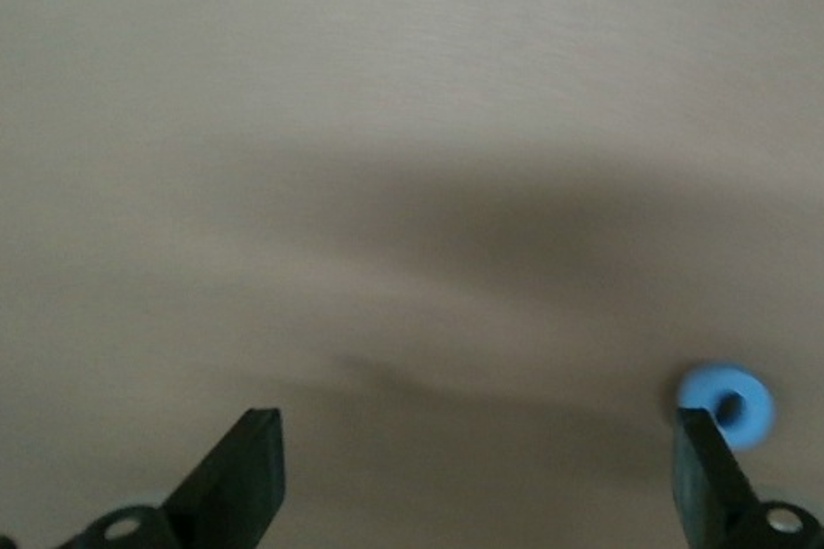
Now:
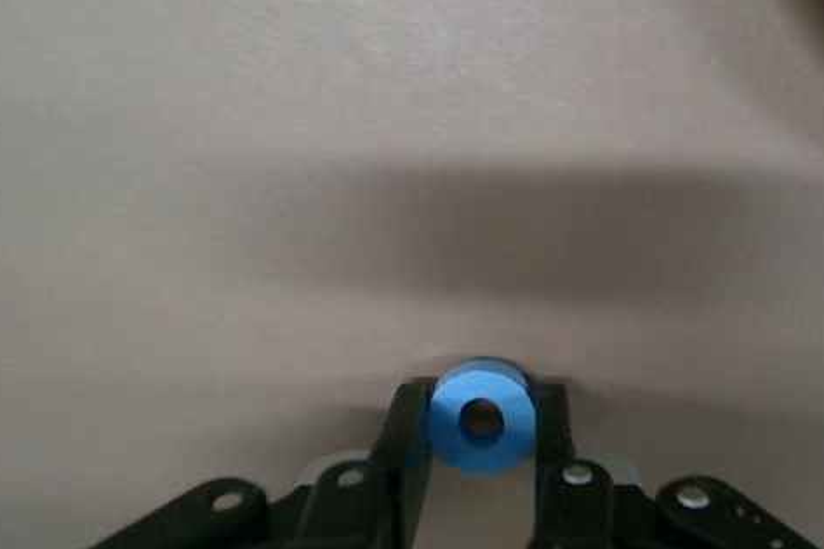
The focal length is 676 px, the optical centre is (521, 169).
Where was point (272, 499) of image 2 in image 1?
on the gripper
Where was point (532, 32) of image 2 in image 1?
[820, 106]
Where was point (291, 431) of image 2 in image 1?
[564, 386]
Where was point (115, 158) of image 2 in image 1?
[469, 149]
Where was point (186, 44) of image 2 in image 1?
[546, 67]
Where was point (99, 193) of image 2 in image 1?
[450, 174]
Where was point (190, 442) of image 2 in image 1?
[482, 382]
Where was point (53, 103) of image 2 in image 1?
[427, 96]
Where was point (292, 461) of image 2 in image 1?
[560, 410]
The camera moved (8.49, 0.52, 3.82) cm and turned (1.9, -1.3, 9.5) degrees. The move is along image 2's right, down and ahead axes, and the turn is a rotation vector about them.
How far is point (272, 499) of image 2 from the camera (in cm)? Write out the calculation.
Match in image 1: it moves with the camera, so can't triangulate
Estimated depth ≈ 16.5 cm
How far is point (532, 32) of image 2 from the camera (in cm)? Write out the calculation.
Match in image 1: (820, 106)
Lens distortion: small
Corrected for the turn = (820, 106) rotated by (-1.9, 1.3, -9.5) degrees = (824, 78)
Parallax in x = 824 − 532 = 292 px
Pixels from centre = 824 − 521 = 303 px
Depth = (focal length × move right − pixels from centre × move ahead) / parallax = (676 × 8.49 − 303 × 3.82) / 292 = (5739.24 − 1157.46) / 292 = 4581.78 / 292 = 15.7 cm
